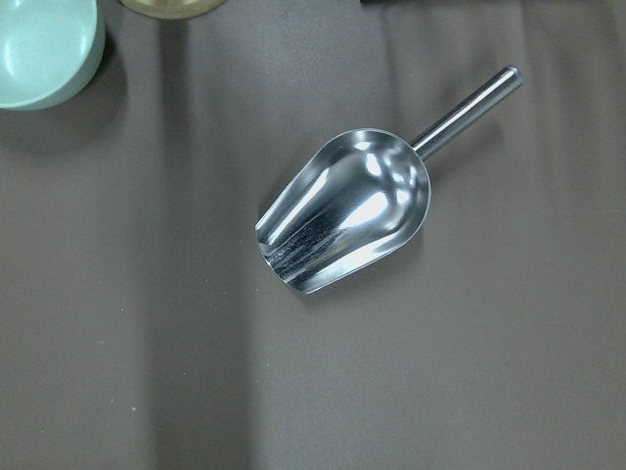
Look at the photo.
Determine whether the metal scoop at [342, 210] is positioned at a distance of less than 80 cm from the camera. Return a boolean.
true
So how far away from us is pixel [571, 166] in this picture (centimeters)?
38.4 cm
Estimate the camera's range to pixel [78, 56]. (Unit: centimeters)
38.2 cm
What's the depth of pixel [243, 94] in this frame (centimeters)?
38.9 cm
